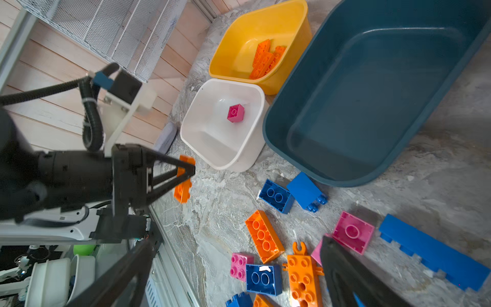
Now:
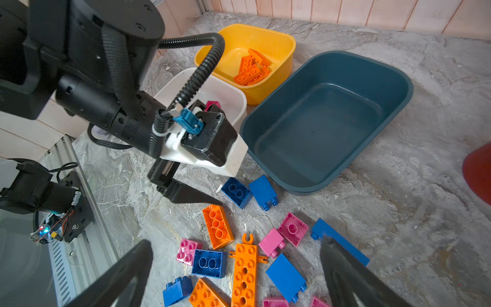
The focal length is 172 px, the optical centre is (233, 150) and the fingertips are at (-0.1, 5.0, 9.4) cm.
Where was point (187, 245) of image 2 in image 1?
[238, 260]
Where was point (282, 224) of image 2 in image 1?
[337, 227]
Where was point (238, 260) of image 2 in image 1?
[293, 275]
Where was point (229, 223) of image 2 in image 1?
[275, 231]
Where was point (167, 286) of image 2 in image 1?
[227, 304]
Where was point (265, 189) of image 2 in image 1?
[306, 188]
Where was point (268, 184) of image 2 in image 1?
[309, 181]
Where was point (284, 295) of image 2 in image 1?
out of view
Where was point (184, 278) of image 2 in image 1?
[242, 295]
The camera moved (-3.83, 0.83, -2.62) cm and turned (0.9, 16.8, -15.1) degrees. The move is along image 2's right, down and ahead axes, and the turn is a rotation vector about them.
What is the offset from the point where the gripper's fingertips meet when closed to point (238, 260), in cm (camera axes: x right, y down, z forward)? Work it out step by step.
Match in image 1: (293, 275)
Lens distortion: small
Without the rotation = (293, 275) rotated by (-0.9, -16.8, 15.1) degrees = (208, 280)
Disparity in x = 208 - 238 = -30 px
Pixels from centre = 208 - 233 = -25 px
Depth = (focal length * move right - pixels from centre * move ahead) / disparity = (172 * (-3.83) - (-25) * (-2.62)) / (-30) = (-658.76 - 65.5) / (-30) = -724.26 / (-30) = 24.1 cm
Right of the camera: about 0.8 cm
Down from the camera: about 14.5 cm
From the fingertips = (right, down, depth) - fingertips = (0.8, 14.5, 24.1) - (-0.1, 5.0, 9.4) = (0.9, 9.5, 14.7) cm
If I closed now, would that point be between the fingertips? no
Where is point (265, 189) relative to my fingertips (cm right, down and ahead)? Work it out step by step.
Match in image 1: (306, 188)
Lens distortion: small
Without the rotation = (306, 188) rotated by (-0.9, -16.8, 15.1) degrees = (241, 198)
Disparity in x = 241 - 265 = -24 px
Pixels from centre = 241 - 233 = 8 px
Depth = (focal length * move right - pixels from centre * move ahead) / disparity = (172 * (-3.83) - 8 * (-2.62)) / (-24) = (-658.76 - (-20.96)) / (-24) = -637.8 / (-24) = 26.6 cm
Right of the camera: about 4.9 cm
Down from the camera: about 5.7 cm
From the fingertips = (right, down, depth) - fingertips = (4.9, 5.7, 26.6) - (-0.1, 5.0, 9.4) = (5.0, 0.7, 17.2) cm
If I closed now, would that point be between the fingertips? no
